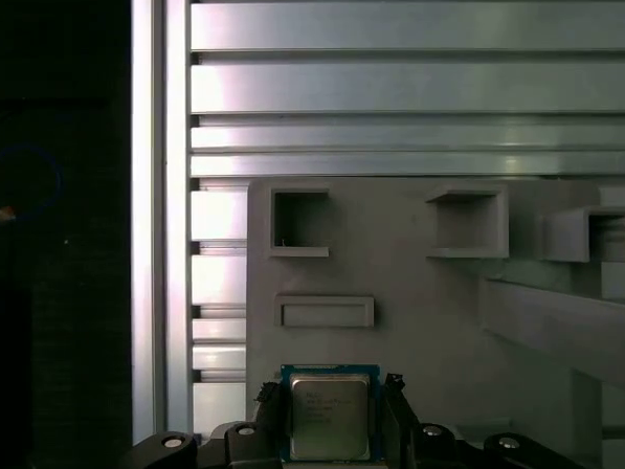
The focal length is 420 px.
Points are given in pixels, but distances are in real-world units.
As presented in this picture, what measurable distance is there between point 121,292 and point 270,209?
1.015 metres

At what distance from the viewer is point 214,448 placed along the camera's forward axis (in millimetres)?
112

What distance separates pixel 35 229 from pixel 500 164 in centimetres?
120.1

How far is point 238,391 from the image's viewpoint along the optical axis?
25.5cm

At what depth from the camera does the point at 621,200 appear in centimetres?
26.5

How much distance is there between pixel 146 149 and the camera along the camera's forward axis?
0.257 m

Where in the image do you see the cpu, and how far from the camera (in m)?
[331,415], 0.151 m

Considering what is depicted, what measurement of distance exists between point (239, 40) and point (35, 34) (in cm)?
117.3

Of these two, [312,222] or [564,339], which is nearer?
[564,339]

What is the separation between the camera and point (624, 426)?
0.860 ft

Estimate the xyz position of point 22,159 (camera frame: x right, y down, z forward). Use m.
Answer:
(-0.784, -0.203, 1.097)

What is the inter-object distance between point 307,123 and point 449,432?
199 millimetres

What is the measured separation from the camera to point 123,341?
3.559 feet

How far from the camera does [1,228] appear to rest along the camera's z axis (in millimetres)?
1093

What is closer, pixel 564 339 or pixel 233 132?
pixel 564 339

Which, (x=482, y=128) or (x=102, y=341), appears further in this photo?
(x=102, y=341)

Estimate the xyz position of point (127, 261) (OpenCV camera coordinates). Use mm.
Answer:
(-493, 71, 1092)

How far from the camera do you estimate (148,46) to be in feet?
0.847
